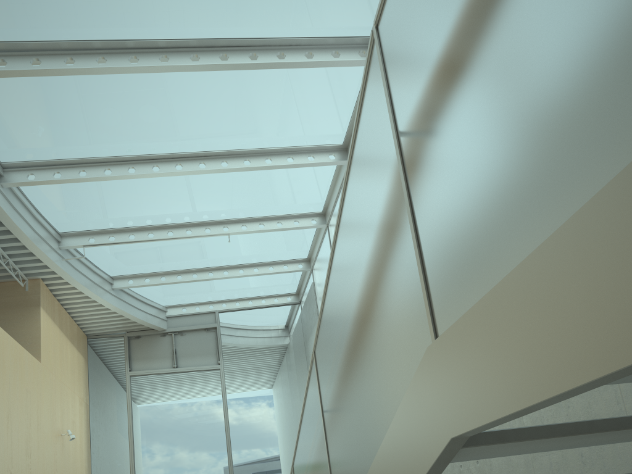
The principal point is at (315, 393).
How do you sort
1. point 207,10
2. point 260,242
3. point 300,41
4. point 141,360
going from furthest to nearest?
point 141,360, point 260,242, point 300,41, point 207,10

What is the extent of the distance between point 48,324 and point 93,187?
8.49 feet

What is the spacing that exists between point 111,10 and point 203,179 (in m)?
2.75

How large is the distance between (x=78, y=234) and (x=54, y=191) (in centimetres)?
114

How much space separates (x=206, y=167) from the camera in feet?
22.9

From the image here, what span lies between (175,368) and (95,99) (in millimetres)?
6274

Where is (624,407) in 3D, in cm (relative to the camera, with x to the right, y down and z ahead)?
(163, 7, 276)

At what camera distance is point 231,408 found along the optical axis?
11411 millimetres

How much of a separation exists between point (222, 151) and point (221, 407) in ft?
18.7

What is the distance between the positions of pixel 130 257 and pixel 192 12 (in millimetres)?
4945

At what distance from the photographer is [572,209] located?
80cm

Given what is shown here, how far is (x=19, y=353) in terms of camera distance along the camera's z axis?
7.22 meters

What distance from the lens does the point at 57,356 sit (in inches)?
354

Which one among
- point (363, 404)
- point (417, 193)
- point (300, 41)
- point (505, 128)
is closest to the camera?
point (505, 128)

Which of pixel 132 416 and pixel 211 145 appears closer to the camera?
pixel 211 145

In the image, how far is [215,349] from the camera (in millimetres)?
11734

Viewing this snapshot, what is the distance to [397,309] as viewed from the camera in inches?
62.4

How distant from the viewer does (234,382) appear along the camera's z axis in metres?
11.6

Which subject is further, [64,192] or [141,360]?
[141,360]

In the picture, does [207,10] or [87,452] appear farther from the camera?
[87,452]

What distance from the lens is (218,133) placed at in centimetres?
663

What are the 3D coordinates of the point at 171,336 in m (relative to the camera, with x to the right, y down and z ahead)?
(-3.20, -1.27, 11.64)

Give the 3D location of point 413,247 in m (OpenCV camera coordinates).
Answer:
(0.26, -0.40, 1.42)
